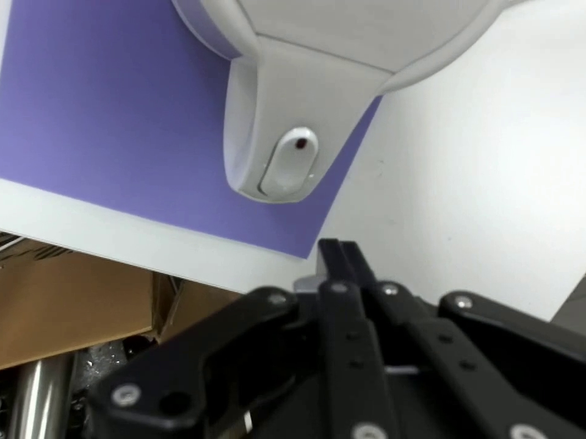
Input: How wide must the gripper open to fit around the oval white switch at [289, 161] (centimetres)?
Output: 1.6 centimetres
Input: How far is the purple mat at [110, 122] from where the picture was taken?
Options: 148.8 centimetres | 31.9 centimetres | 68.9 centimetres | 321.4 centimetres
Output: 31.9 centimetres
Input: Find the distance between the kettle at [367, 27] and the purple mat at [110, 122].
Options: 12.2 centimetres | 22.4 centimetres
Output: 22.4 centimetres
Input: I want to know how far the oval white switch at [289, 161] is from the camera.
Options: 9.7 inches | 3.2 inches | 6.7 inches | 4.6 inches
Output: 6.7 inches
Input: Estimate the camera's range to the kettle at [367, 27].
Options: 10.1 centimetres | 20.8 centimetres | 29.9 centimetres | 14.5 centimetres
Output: 14.5 centimetres
